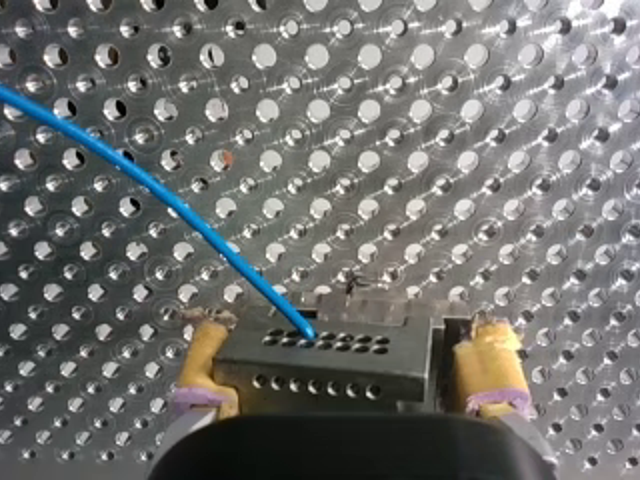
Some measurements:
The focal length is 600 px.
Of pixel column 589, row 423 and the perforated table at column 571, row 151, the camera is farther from pixel column 589, row 423.
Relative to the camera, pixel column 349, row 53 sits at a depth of 23 centimeters.
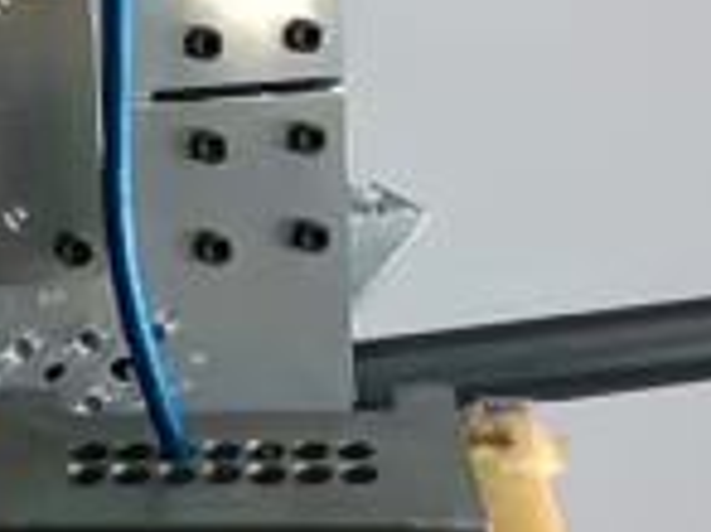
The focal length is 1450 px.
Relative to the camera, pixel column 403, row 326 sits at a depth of 49 centimeters.
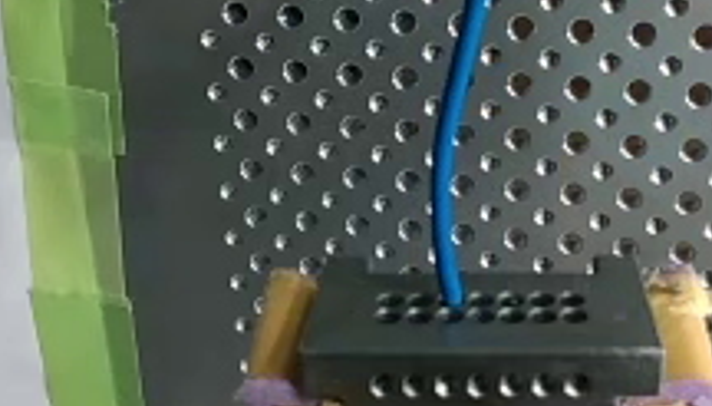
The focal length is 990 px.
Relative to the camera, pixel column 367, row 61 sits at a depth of 34 centimeters.
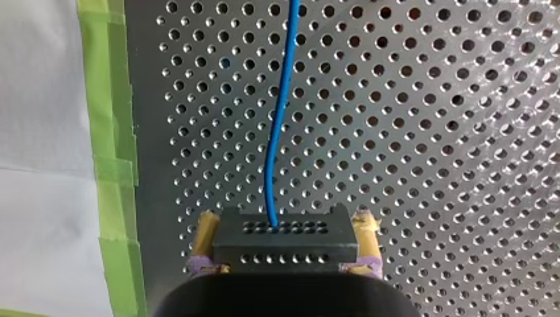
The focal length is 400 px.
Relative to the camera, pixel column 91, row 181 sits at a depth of 37 centimeters.
